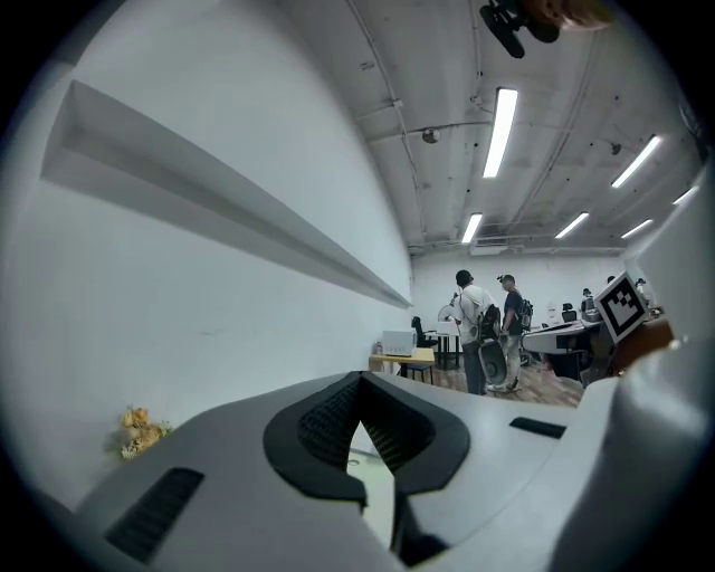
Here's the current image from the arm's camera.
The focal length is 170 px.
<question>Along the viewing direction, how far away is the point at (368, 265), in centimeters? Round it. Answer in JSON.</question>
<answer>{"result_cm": 128}</answer>
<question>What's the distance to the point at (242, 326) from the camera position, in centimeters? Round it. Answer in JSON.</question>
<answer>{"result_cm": 52}</answer>
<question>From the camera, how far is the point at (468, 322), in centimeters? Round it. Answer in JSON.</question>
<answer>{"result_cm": 165}</answer>
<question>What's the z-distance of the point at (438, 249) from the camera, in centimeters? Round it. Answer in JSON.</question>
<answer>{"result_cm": 506}</answer>
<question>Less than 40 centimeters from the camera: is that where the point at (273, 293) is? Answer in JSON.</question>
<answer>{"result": false}</answer>
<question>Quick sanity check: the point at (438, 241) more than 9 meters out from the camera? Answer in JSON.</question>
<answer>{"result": false}</answer>
